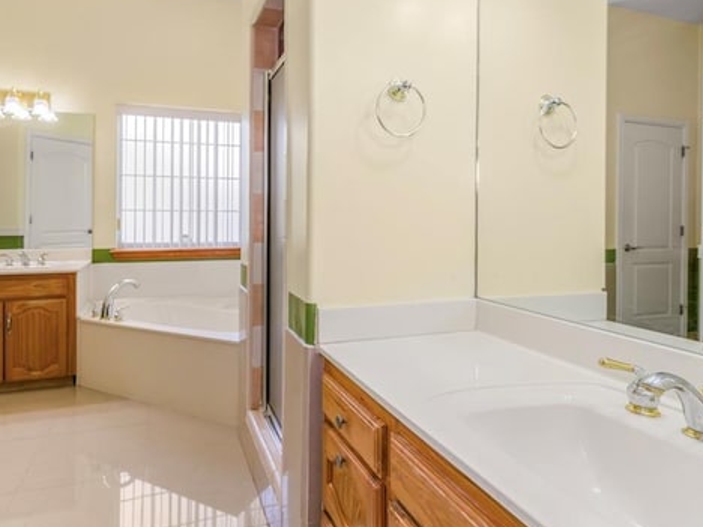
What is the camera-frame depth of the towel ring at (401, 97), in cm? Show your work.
Edge pixels: (400, 79), (400, 138)
Physical size across the line of sight ≈ 18.2 cm
Size in pixels = 138 - 79 = 59 px
Focal length ≈ 480 px
Depth = focal length · physical size / size in pixels = 480 · 18.2 / 59 = 148.1 cm
